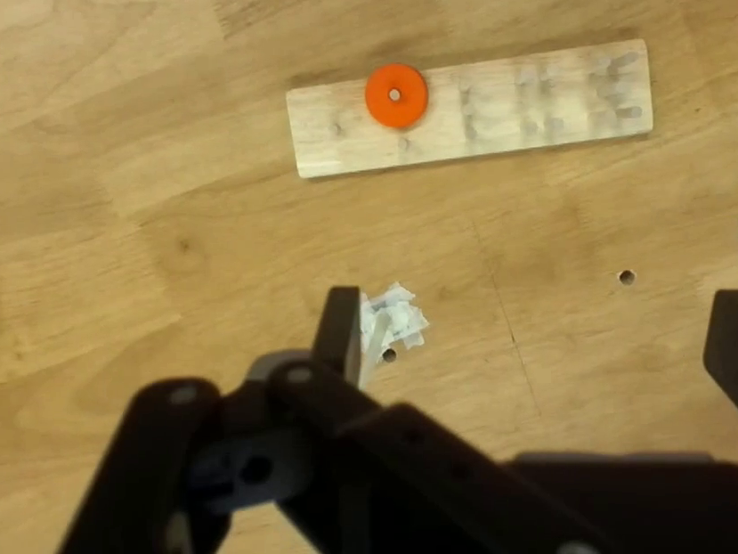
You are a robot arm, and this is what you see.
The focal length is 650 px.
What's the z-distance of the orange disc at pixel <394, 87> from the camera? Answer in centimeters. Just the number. 38.8
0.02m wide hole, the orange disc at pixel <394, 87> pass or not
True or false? false
